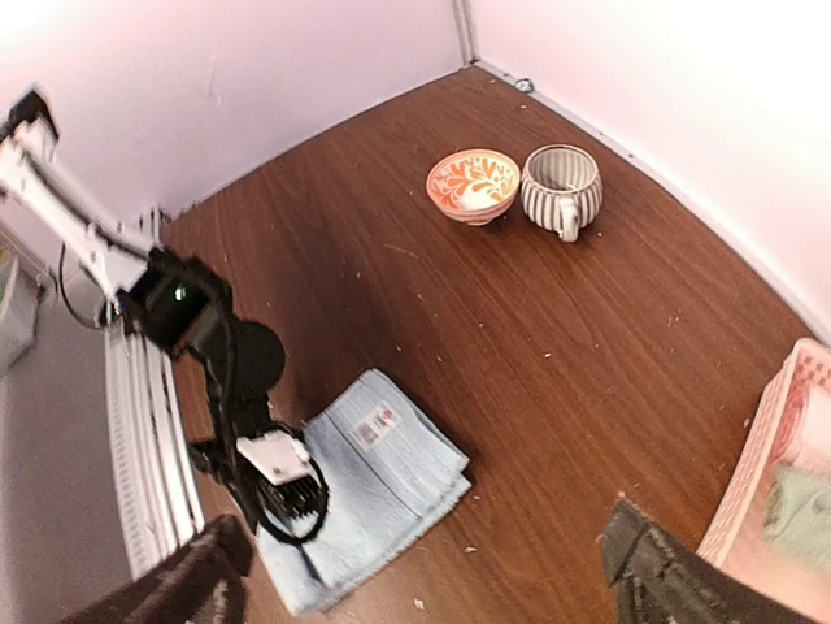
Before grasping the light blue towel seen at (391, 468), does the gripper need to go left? yes
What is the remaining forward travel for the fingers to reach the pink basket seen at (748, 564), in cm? It's 9.7 cm.
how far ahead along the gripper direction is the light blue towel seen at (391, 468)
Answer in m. Around 0.245 m to go.
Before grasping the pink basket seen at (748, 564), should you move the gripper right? yes
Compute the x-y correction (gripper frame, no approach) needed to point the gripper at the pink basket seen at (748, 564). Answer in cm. The sideways and vertical offset from the gripper's axis to the pink basket seen at (748, 564) is 29.3 cm to the right and 23.4 cm down.
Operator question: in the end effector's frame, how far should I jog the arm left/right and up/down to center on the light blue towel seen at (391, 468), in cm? It's 3.2 cm to the left and 21.4 cm down in the gripper's frame.
